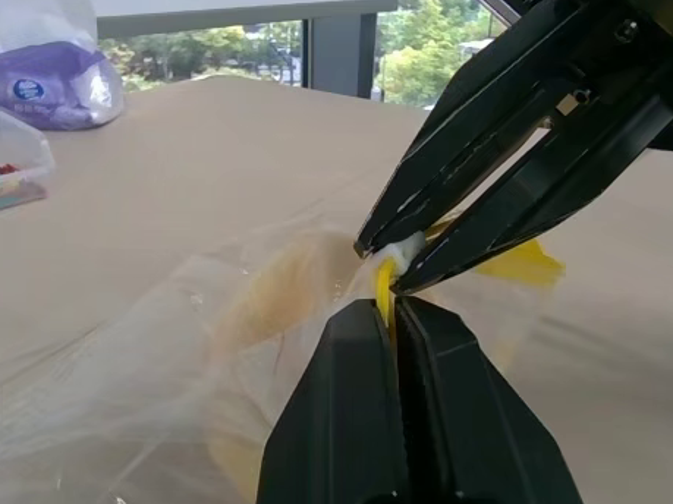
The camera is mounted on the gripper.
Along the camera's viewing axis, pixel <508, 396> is 2.7in out.
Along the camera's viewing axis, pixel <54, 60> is 20.8in out.
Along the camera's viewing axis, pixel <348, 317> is 3.4in out.
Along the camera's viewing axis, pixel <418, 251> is 4.5in out.
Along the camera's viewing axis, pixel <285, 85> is 28.3in out.
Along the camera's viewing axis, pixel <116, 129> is 21.6in out.
